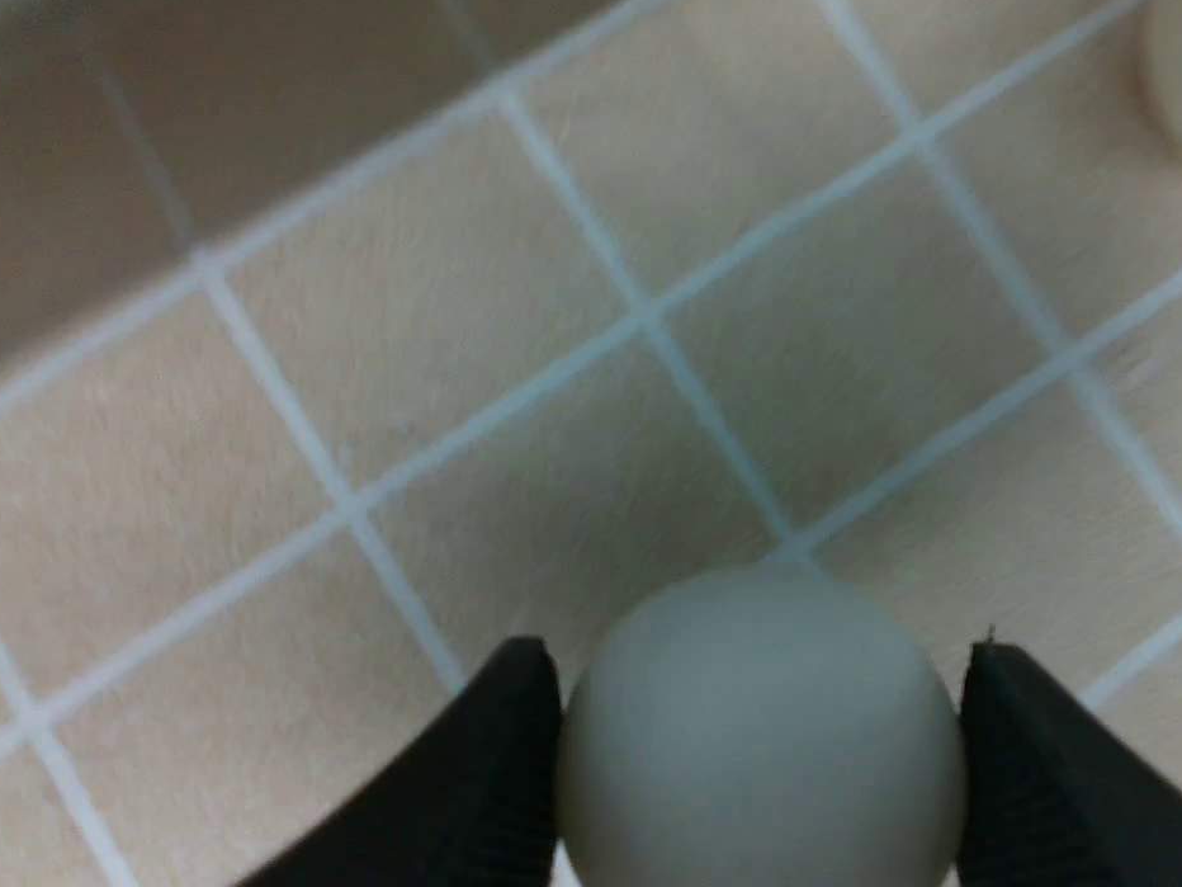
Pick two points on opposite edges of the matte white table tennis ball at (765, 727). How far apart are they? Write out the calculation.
Actual size ≈ 3.7 cm
Edges: (565, 727), (958, 727)
Size in the image = 958 − 565 = 393 px
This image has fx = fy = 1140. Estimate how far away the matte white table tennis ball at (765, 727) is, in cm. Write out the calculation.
Depth = focal length × actual size ÷ size in the image = 1140 × 3.7 ÷ 393 = 10.7 cm
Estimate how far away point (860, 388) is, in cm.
16.4
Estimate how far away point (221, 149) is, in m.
0.16
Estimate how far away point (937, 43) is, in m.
0.17
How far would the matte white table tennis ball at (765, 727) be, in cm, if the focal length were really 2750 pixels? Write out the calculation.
Depth = focal length × actual size ÷ size in the image = 2750 × 3.7 ÷ 393 = 25.9 cm
